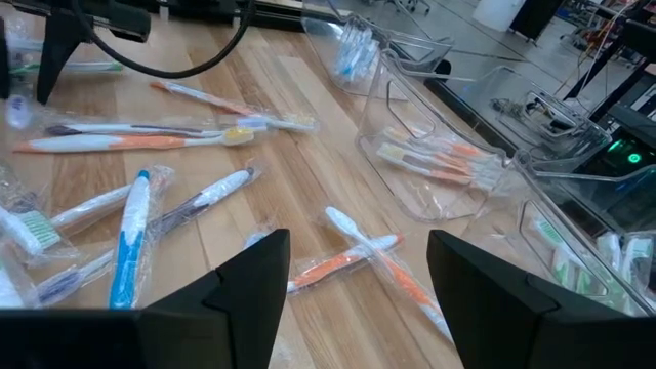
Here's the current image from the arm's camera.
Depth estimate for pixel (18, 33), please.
35.4 centimeters

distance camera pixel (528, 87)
389.8 centimeters

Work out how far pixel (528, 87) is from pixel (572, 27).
220.1 centimeters

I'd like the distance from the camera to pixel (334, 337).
22.3 centimeters

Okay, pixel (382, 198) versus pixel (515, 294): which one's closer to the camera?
pixel (515, 294)

